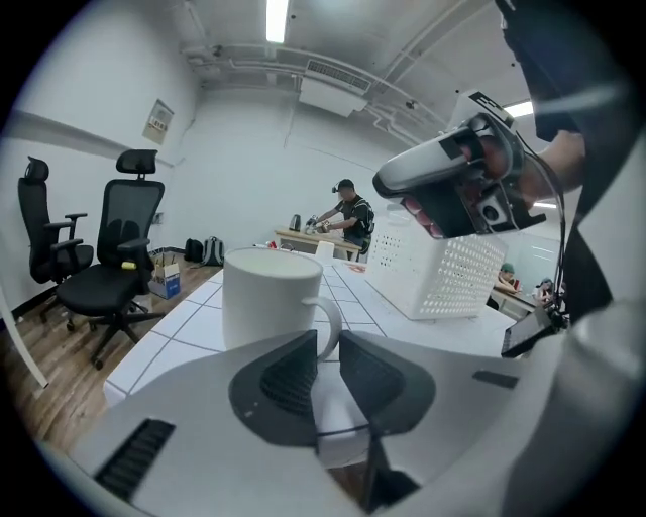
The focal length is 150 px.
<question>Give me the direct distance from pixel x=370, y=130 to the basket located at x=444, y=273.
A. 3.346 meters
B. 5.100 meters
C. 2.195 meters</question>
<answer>A. 3.346 meters</answer>
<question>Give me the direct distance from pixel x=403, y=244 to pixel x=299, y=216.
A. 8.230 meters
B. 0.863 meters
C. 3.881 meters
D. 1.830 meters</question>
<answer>D. 1.830 meters</answer>
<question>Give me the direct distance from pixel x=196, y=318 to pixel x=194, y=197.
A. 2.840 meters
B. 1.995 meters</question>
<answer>A. 2.840 meters</answer>
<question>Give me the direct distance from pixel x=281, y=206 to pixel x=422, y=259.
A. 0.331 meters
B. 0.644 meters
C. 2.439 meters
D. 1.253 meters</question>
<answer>C. 2.439 meters</answer>
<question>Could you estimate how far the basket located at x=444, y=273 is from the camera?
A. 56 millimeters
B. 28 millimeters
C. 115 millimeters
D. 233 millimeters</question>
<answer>D. 233 millimeters</answer>
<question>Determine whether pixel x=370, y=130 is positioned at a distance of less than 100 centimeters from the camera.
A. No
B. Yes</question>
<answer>A. No</answer>
